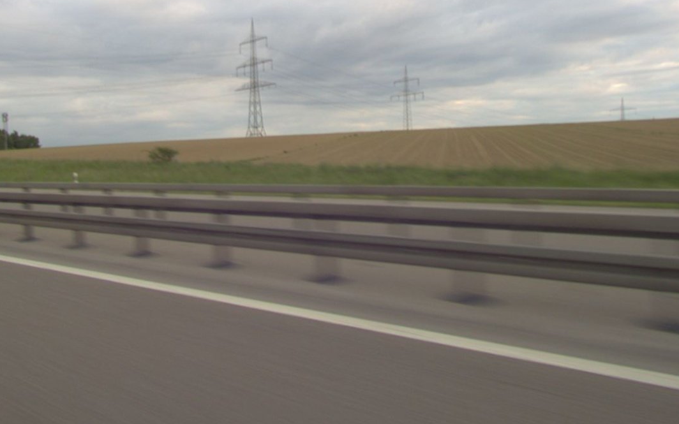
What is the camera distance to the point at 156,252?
1125 centimetres

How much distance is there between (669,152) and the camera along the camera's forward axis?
59.8 metres

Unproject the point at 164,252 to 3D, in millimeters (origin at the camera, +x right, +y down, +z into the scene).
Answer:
(-3117, 693, 11144)

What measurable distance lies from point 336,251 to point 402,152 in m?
73.7

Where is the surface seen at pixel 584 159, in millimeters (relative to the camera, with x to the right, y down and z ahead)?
(20967, -4551, 57240)

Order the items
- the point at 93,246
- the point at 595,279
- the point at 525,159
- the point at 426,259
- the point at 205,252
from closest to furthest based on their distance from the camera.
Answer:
the point at 595,279
the point at 426,259
the point at 205,252
the point at 93,246
the point at 525,159

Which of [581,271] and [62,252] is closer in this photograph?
[581,271]

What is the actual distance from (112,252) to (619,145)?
70.2m

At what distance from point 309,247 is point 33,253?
616cm

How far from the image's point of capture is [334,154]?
261 feet

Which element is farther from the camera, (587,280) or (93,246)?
(93,246)

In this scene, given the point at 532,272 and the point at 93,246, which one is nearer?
the point at 532,272

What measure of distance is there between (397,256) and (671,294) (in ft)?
8.61

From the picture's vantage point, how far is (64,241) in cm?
1295

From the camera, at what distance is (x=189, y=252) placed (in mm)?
11106

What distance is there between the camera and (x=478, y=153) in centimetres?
7245

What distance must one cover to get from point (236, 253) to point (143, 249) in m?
1.91

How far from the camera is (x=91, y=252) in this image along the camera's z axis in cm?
1140

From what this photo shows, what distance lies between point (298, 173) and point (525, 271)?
104 feet

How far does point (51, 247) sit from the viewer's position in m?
12.0

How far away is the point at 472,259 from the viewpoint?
6.86 metres

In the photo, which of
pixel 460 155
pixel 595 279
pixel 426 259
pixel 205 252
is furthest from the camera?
pixel 460 155

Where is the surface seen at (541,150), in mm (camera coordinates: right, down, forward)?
(21661, -6551, 71502)
